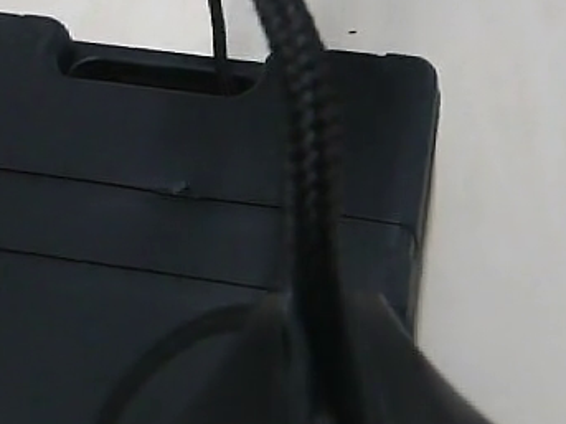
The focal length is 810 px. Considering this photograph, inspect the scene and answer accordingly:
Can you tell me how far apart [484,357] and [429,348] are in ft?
0.08

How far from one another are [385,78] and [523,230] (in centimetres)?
10.2

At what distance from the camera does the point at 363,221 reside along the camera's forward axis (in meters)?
0.32

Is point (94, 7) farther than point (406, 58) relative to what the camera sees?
Yes

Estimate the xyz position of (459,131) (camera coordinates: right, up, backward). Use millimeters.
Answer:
(95, 43, -429)

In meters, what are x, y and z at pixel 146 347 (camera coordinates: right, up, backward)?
(-0.048, -0.048, -0.294)

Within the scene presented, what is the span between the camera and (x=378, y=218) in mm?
322

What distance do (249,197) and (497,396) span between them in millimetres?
134

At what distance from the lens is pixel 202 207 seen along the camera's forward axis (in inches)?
12.98

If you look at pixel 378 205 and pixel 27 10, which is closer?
pixel 378 205

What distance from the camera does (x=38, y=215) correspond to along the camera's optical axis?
13.08 inches

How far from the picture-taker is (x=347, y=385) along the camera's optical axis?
0.09 metres

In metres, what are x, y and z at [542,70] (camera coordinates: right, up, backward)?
(0.147, 0.080, -0.453)

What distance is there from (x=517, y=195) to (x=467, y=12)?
5.43 inches

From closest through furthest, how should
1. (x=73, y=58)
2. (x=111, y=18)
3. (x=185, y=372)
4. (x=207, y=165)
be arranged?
1. (x=185, y=372)
2. (x=207, y=165)
3. (x=73, y=58)
4. (x=111, y=18)

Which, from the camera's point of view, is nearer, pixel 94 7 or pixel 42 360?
pixel 42 360

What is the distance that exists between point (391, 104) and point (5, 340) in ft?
0.61

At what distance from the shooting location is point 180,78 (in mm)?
409

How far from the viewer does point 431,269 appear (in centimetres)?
38.1

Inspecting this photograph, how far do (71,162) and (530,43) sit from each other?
0.894ft

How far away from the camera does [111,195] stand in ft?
1.10

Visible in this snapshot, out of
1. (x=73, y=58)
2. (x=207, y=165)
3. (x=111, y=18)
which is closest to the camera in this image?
(x=207, y=165)

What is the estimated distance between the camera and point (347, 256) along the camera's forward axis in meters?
0.31
